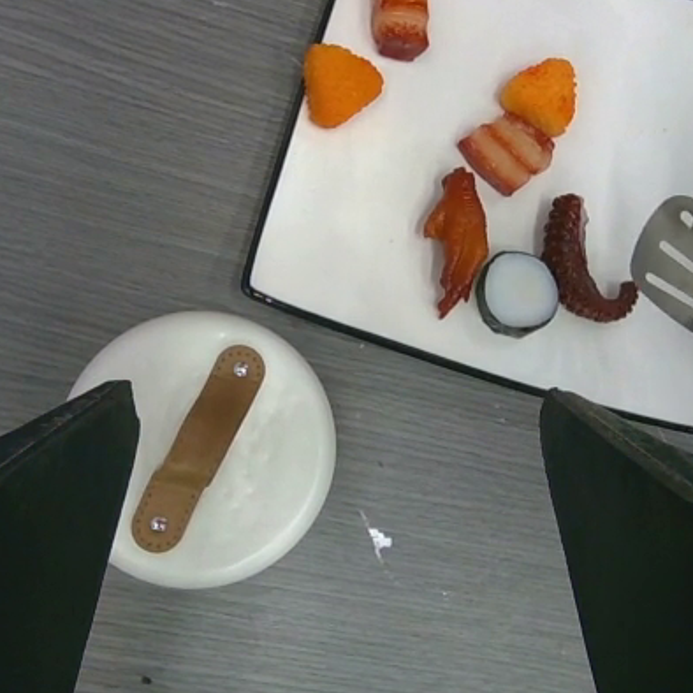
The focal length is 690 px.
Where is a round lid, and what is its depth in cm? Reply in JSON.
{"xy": [266, 495], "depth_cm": 26.3}
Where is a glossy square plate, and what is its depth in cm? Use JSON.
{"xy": [665, 62], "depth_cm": 33.8}
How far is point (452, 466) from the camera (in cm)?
30.3
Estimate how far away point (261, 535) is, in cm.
26.1
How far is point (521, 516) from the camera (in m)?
0.307
